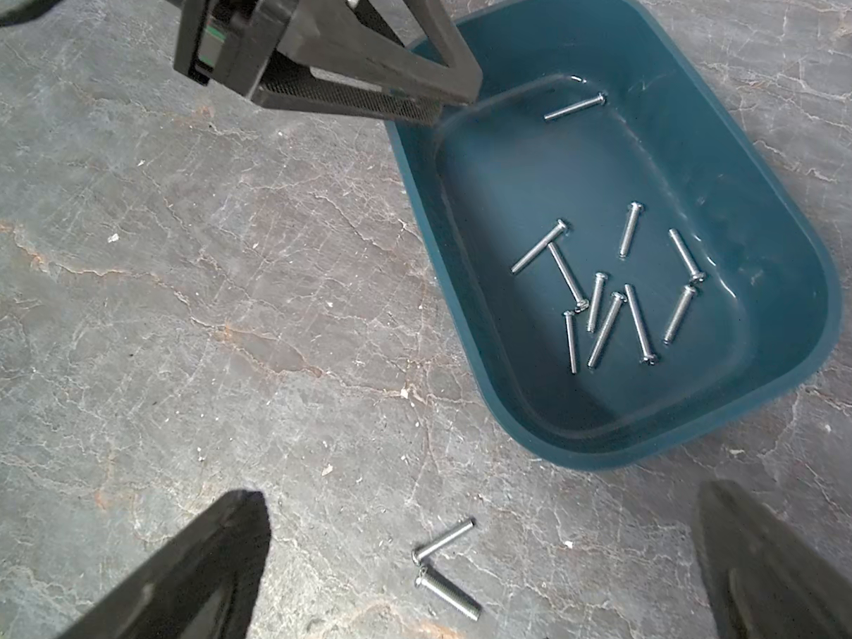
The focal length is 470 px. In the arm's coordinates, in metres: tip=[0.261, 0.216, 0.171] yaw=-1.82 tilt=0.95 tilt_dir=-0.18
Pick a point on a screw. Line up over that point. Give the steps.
Screw: at (689, 291)
Spot straight below the gripper: (510, 522)
Gap right in the image ~ 0.105 m
Gap up in the image ~ 0.112 m
Image right, in the arm's axes = (cos(yaw), sin(yaw)) = (cos(-1.82), sin(-1.82)) = (-0.247, -0.969)
Image up, in the arm's axes = (-sin(yaw), cos(yaw)) = (0.969, -0.247)
Move = gap right * image right + gap up * image up = 0.105 * (-0.247, -0.969) + 0.112 * (0.969, -0.247) = (0.083, -0.129) m
New position = tip + move = (0.261, 0.216) + (0.083, -0.129) = (0.344, 0.087) m
Length of the move = sqrt(0.083**2 + (-0.129)**2) = 0.153 m
Already lined up (within 0.02 m)? 0.153 >= 0.02, so no
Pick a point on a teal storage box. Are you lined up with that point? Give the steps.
Teal storage box: at (501, 170)
Spot straight below the gripper: (510, 522)
Gap right in the image ~ -0.003 m
Gap up in the image ~ 0.198 m
Image right, in the arm's axes = (cos(yaw), sin(yaw)) = (cos(-1.82), sin(-1.82)) = (-0.247, -0.969)
Image up, in the arm's axes = (-sin(yaw), cos(yaw)) = (0.969, -0.247)
Move = gap right * image right + gap up * image up = -0.003 * (-0.247, -0.969) + 0.198 * (0.969, -0.247) = (0.193, -0.046) m
New position = tip + move = (0.261, 0.216) + (0.193, -0.046) = (0.454, 0.170) m
Length of the move = sqrt(0.193**2 + (-0.046)**2) = 0.198 m
Lined up (within 0.02 m)? 0.198 >= 0.02, so no
